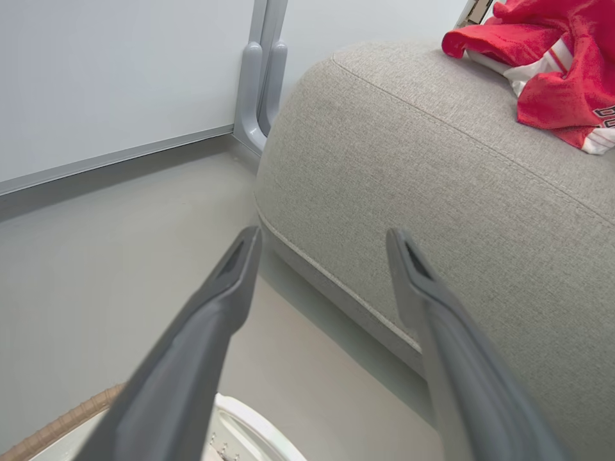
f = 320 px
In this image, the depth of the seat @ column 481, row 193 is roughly 25.2 centimeters.
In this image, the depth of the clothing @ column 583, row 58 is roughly 23.2 centimeters.
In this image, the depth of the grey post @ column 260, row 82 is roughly 61.0 centimeters.
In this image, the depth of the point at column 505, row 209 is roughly 24.6 centimeters.
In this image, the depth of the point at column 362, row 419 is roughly 39.0 centimeters.
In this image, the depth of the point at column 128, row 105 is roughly 44.3 centimeters.
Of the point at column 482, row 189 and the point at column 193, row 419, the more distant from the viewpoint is the point at column 482, row 189.
